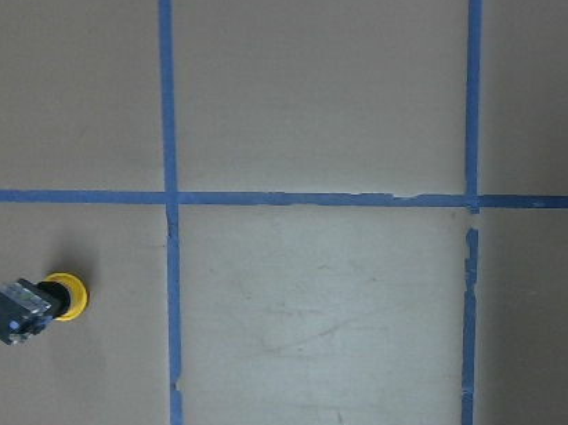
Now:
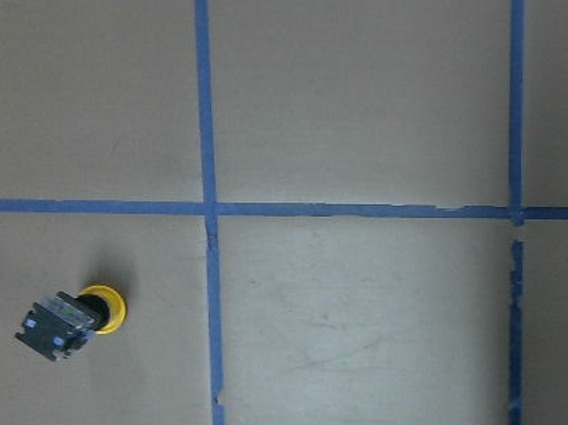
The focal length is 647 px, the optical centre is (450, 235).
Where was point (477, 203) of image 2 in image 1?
[433, 192]
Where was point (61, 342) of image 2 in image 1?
[17, 326]
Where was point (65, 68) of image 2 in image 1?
[27, 57]
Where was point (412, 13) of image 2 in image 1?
[367, 4]
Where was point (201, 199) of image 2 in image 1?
[162, 188]
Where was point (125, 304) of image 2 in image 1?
[86, 291]
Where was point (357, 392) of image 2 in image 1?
[314, 379]
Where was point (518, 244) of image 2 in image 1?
[474, 232]
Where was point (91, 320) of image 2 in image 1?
[48, 306]
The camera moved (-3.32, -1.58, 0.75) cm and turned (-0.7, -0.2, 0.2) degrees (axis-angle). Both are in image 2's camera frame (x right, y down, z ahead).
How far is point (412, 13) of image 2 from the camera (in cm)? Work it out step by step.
Same point in image 1: (367, 4)
Lens distortion: small
Corrected for the turn = (367, 4) rotated by (0.7, 0.2, -0.2) degrees = (368, -5)
Disparity in x = 368 - 412 = -44 px
Pixels from centre = 368 - 450 = -82 px
Depth = (focal length * move right - pixels from centre * move ahead) / disparity = (647 * (-3.32) - (-82) * 0.75) / (-44) = (-2148.04 - (-61.5)) / (-44) = -2086.54 / (-44) = 47.4 cm
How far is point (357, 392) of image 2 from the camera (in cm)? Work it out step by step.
Same point in image 1: (314, 379)
Lens distortion: small
Corrected for the turn = (314, 379) rotated by (0.7, 0.2, -0.2) degrees = (317, 371)
Disparity in x = 317 - 357 = -40 px
Pixels from centre = 317 - 450 = -133 px
Depth = (focal length * move right - pixels from centre * move ahead) / disparity = (647 * (-3.32) - (-133) * 0.75) / (-40) = (-2148.04 - (-99.75)) / (-40) = -2048.29 / (-40) = 51.2 cm
